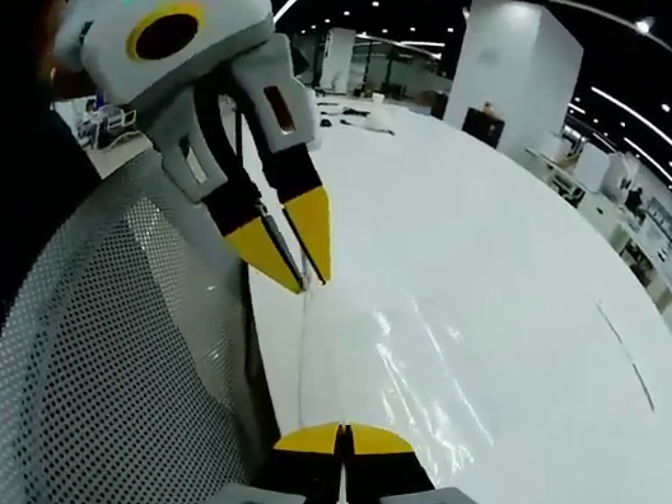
Q1. is the spot at column 456, row 355 closer than 0.53 meters to the camera
A) No B) Yes
A1. B)

Q2. depth from camera for the spot at column 463, row 115
A) 2.37 meters B) 1.59 meters
A2. A)

Q3. Give me the direct distance from the spot at column 150, row 189 to the spot at column 456, row 355.
A) 2.21 meters B) 1.16 meters C) 0.61 meters D) 0.32 meters
A3. D)

Q4. Is it the case that the spot at column 255, row 197 lies farther from the camera than the spot at column 385, row 79?
A) No B) Yes
A4. A)

Q5. I wonder if the spot at column 246, row 344 is further away from the camera than the spot at column 150, row 189.
A) Yes B) No
A5. A)

Q6. Find the depth of the spot at column 500, row 93.
A) 1.84 meters B) 3.42 meters
A6. A)

